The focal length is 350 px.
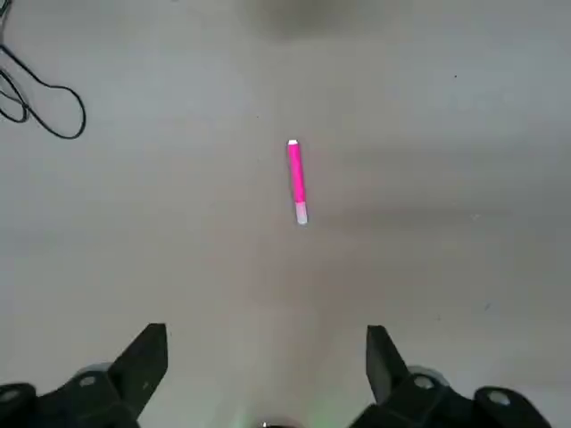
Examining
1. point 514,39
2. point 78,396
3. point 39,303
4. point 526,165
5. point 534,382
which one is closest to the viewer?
point 78,396

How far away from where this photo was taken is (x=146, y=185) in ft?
1.811

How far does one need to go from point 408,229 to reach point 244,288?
0.293m

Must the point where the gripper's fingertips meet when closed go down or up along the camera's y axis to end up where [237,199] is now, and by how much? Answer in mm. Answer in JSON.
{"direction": "up", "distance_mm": 82}

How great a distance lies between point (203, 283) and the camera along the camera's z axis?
1.961ft

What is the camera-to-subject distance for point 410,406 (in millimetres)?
87

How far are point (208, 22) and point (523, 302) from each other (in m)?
0.692

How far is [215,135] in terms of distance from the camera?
1.745 feet

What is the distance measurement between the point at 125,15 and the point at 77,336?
1.788ft

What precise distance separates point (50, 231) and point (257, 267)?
13.80 inches

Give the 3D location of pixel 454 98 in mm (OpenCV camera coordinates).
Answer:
(252, -181, 517)

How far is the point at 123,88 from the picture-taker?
1.686 feet

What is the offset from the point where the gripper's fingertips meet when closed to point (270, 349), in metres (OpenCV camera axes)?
(-0.022, 0.189, 0.476)

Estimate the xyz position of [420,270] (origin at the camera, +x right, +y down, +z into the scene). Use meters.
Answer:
(0.228, 0.088, 0.590)

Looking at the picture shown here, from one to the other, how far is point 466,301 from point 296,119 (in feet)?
1.412

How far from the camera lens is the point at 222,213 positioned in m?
0.564

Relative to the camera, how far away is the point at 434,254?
0.583 m

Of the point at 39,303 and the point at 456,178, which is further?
the point at 39,303

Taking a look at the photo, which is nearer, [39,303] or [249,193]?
[249,193]

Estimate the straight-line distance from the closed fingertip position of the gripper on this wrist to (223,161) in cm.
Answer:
42.1

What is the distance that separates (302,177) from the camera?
0.546m

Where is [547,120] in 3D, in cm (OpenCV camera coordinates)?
(39.8, -15.0, 52.5)

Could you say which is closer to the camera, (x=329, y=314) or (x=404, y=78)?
(x=404, y=78)

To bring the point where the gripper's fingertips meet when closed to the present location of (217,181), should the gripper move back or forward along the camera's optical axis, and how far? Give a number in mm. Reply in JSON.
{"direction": "forward", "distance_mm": 394}

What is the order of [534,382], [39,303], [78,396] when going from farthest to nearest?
[534,382]
[39,303]
[78,396]

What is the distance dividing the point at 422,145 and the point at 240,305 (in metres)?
0.401

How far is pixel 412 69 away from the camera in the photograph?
0.506 m
